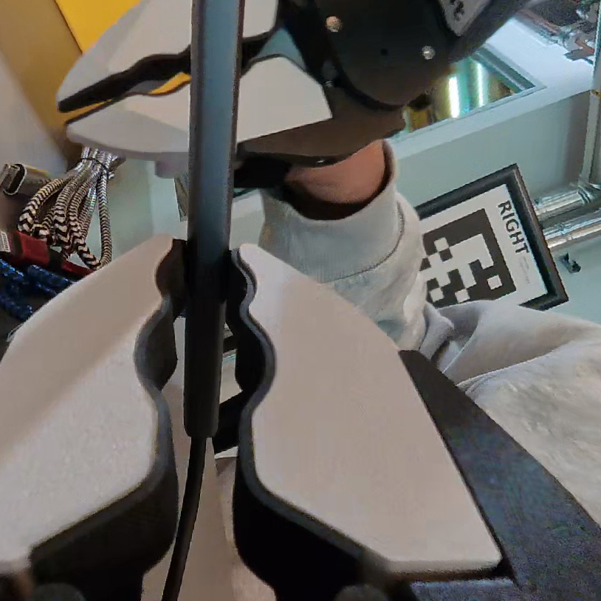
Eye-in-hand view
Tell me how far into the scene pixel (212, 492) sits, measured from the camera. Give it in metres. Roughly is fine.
0.32
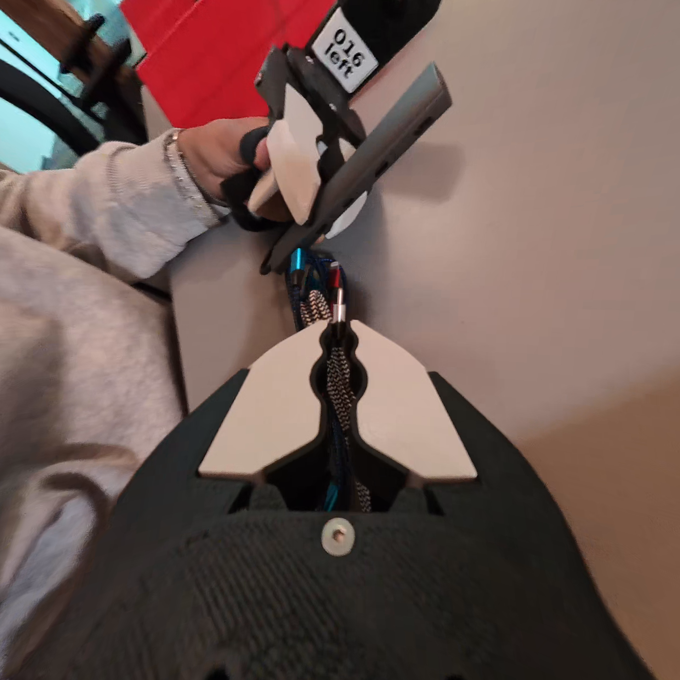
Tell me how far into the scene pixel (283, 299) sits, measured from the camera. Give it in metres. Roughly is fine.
0.24
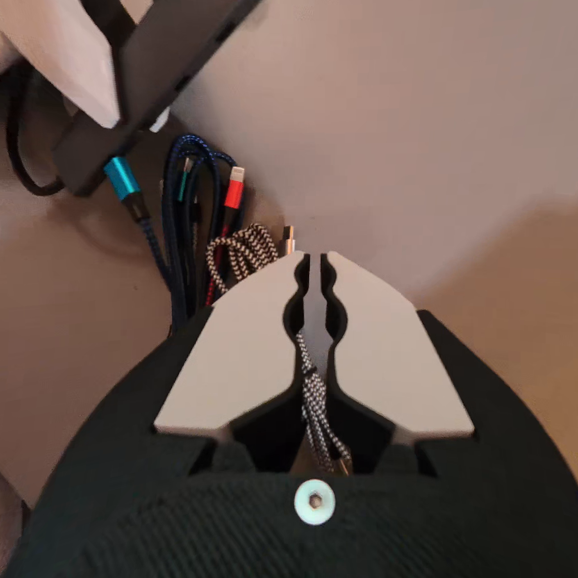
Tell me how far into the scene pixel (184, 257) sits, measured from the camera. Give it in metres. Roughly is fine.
0.17
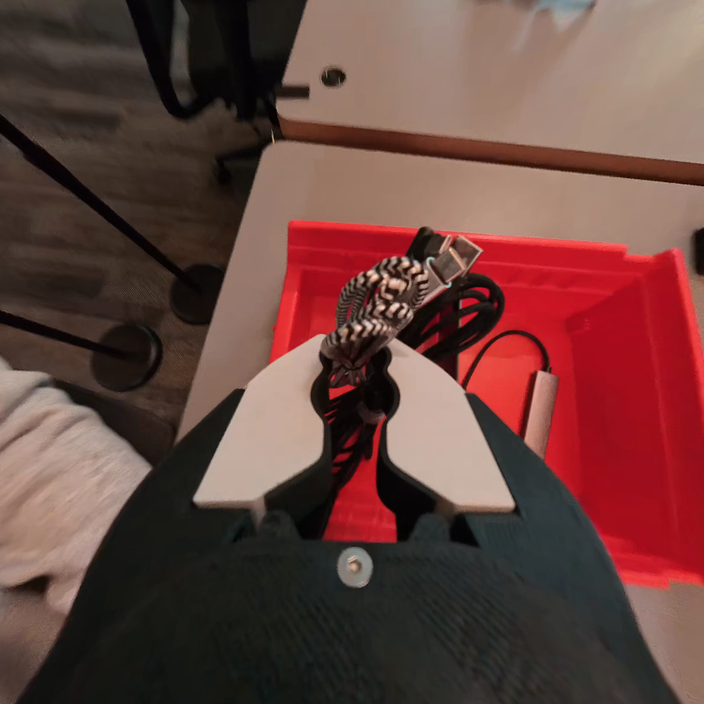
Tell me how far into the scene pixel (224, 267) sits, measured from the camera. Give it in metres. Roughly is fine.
1.17
